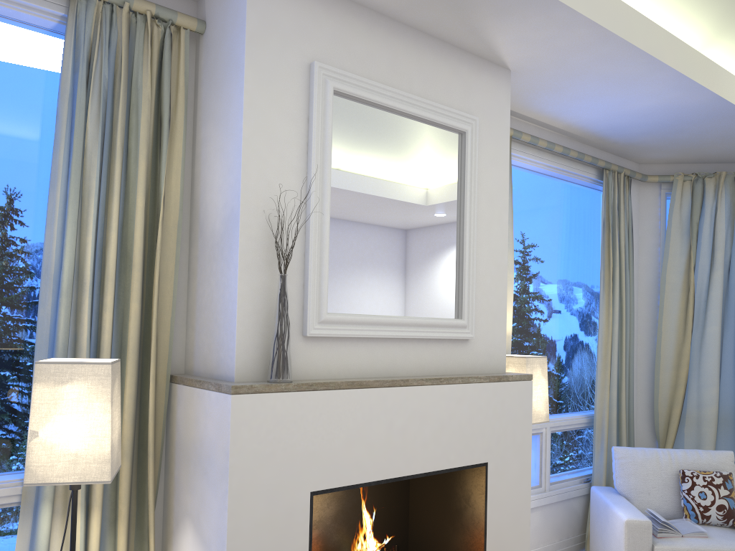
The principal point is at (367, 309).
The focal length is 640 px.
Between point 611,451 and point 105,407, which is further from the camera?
point 611,451

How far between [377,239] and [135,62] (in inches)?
40.1

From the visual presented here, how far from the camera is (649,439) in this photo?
14.1 ft

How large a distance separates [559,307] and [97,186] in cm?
279

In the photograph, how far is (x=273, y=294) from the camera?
209cm

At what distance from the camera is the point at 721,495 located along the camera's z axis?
3.25 metres

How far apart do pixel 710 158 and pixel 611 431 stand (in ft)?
6.32

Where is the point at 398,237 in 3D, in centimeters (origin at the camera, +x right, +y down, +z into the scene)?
(12, -27, 242)

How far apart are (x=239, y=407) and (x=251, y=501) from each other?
0.29 metres

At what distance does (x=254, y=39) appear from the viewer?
2.05 m

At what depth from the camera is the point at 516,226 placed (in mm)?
3635

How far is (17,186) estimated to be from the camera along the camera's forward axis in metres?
2.03

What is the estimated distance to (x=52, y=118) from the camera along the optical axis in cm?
210

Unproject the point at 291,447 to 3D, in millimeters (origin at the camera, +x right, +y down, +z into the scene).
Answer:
(-239, 435, 2008)

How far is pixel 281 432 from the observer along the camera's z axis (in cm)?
198

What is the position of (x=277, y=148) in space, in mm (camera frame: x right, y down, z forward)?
(-298, -534, 2102)

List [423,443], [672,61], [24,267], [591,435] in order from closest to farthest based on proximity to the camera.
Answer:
1. [24,267]
2. [423,443]
3. [672,61]
4. [591,435]

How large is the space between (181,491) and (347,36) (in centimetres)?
170

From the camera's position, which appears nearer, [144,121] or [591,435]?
[144,121]

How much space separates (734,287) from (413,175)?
9.33 ft

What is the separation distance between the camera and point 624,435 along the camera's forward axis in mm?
3982

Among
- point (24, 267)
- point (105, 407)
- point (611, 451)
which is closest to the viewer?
point (105, 407)

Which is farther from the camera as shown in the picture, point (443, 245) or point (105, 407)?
point (443, 245)
